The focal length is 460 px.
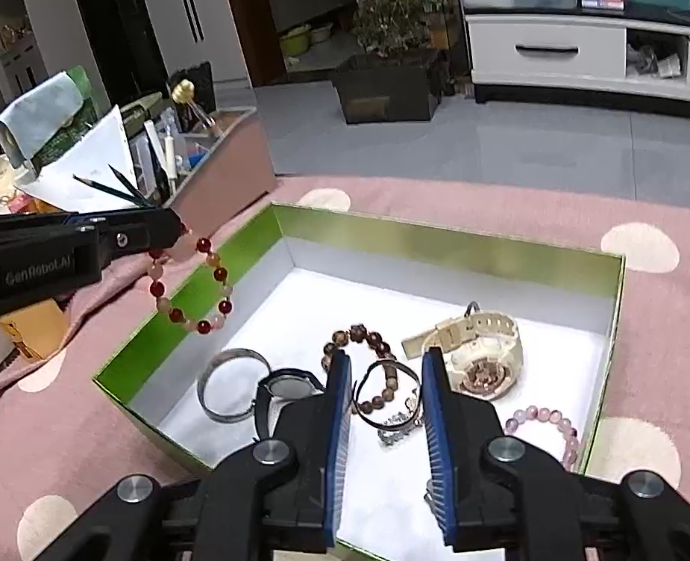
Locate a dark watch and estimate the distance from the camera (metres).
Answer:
[288, 385], 0.294 metres

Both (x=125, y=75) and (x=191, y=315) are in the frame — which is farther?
(x=125, y=75)

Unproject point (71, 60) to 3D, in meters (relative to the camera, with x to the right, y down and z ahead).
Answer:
(-2.281, -1.707, 2.931)

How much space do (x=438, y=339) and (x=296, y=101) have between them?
2.164 m

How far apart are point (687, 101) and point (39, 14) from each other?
4.126 m

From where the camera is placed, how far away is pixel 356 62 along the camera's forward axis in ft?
5.675

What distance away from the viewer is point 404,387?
0.298 metres

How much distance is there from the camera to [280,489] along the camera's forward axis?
7.2 cm

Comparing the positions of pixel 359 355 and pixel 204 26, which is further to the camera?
pixel 204 26

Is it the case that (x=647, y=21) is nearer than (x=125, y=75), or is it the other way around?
(x=647, y=21)

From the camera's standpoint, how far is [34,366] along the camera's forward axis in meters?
0.393

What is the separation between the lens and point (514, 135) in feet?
4.750

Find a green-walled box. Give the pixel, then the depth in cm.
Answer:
(447, 238), 30.1 cm

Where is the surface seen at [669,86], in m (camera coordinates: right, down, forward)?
(1.154, -0.683, 1.233)

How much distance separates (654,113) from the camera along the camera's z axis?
1.367m

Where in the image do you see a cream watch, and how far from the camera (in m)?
(482, 359), 0.254 m

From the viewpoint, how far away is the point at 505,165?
4.359 feet

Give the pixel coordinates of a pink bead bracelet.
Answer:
[545, 425]

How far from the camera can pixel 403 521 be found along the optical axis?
0.229 m

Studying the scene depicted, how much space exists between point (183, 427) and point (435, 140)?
144.7 centimetres

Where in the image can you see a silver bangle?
(232, 385)

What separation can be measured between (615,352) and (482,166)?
1178mm

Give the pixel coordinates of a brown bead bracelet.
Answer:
[363, 359]
